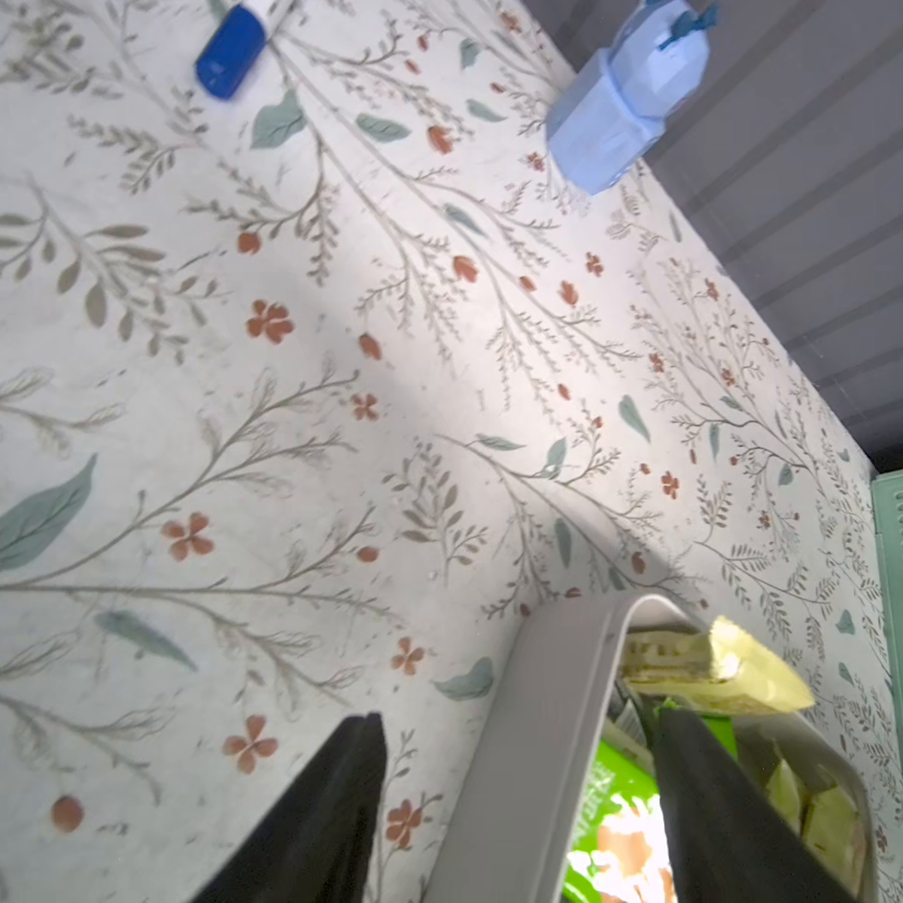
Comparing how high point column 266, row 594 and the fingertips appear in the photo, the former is higher.
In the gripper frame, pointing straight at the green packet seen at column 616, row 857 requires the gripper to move down.
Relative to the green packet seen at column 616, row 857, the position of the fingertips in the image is higher.
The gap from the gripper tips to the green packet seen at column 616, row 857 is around 125mm.
